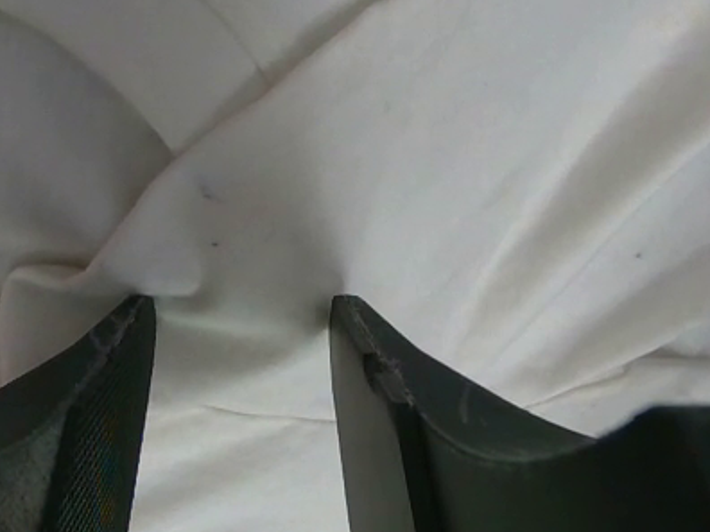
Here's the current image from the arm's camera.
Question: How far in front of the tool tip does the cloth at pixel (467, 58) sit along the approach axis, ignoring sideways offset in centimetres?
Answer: 3.3 cm

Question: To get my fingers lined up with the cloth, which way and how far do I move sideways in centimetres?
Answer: right by 4.5 cm

